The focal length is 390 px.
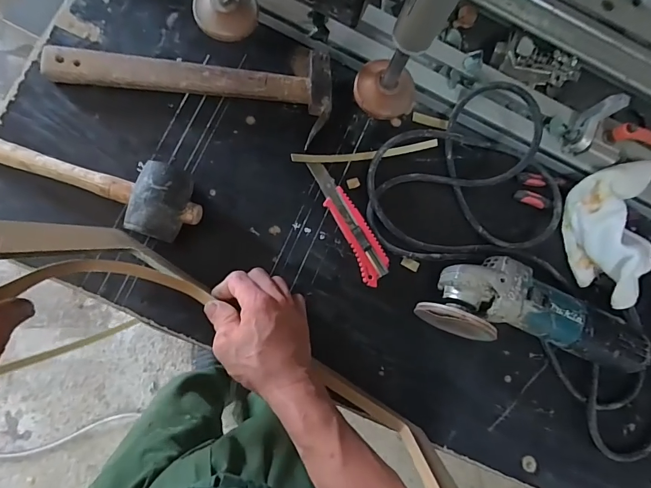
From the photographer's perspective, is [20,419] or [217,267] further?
[20,419]

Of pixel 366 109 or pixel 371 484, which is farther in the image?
pixel 366 109

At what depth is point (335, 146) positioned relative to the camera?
50.5 cm

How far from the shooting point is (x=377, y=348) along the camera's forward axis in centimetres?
48.8

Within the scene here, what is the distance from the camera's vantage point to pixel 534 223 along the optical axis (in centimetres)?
52.8

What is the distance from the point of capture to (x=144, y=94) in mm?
482

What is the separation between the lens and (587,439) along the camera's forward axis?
1.653 ft

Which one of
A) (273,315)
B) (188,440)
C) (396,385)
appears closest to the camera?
(273,315)

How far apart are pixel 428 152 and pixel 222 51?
0.299 meters

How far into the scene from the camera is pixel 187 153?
48.3cm

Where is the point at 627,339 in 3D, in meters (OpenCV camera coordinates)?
(0.361, 0.114, 0.466)

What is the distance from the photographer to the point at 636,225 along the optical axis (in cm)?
55.4

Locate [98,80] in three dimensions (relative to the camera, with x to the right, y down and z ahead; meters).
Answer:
(-0.268, -0.193, 0.460)

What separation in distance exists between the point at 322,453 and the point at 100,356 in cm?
114.8

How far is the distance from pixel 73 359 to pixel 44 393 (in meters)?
0.125

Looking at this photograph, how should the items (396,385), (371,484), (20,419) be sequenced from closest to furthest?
(371,484) < (396,385) < (20,419)

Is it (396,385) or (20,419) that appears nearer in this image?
(396,385)

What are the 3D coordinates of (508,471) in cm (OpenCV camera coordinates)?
(22.8, 28.4, 48.7)

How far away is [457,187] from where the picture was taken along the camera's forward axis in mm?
515

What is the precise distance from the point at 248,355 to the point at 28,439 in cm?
124.4

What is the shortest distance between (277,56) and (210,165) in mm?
169

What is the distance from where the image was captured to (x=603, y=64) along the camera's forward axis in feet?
1.771

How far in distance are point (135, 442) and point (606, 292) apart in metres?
0.689
